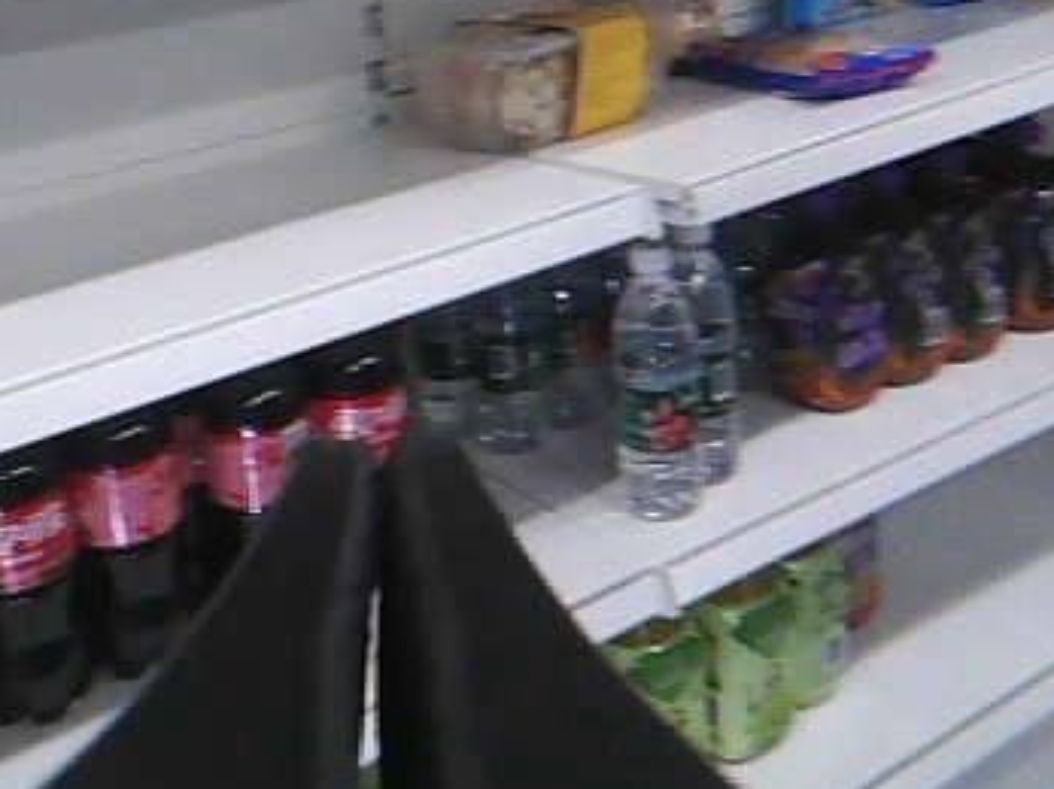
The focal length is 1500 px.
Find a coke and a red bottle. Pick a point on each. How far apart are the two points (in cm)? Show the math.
Coke: pixel (123, 480), depth ≈ 100.3 cm
Red bottle: pixel (13, 541), depth ≈ 96.9 cm
Offset across the image ≈ 7.1 cm
Depth offset = 100.3 - 96.9 = 3.4 cm
Distance = √(offset across the image² + depth offset²) = √(7.1² + 3.4²) = 7.9 cm
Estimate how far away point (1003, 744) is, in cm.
135.0
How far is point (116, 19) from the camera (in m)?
1.167
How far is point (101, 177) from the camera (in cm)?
117.9
